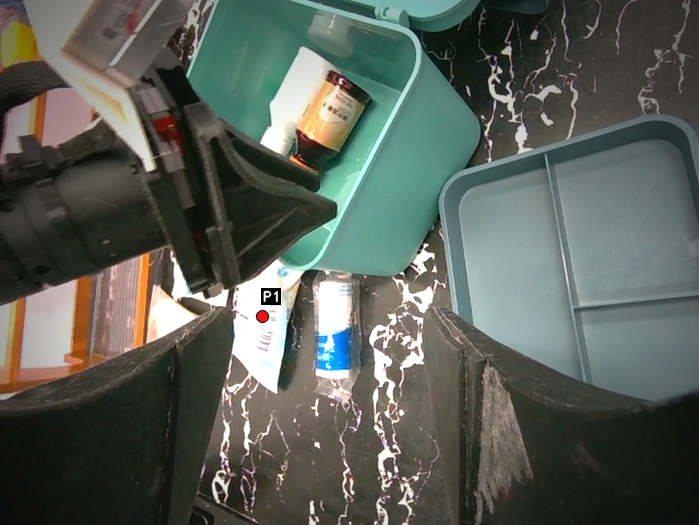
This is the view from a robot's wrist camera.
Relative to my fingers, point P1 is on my left.
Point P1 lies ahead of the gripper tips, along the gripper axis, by 14.5 centimeters.
